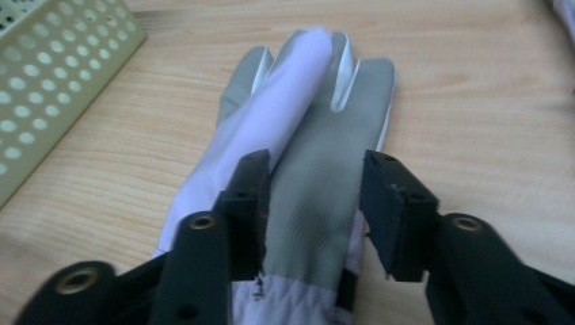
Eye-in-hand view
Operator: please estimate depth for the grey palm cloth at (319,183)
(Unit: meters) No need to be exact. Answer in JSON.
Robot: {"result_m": 0.14}
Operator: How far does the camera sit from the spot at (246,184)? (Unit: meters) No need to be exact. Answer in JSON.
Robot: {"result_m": 0.08}
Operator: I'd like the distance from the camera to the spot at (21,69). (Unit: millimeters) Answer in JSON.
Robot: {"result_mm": 226}
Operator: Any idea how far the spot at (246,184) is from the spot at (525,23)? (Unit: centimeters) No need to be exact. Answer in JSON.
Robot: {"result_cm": 24}
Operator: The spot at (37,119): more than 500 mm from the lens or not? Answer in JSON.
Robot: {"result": false}
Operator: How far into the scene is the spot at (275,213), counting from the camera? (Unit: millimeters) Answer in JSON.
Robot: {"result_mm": 125}
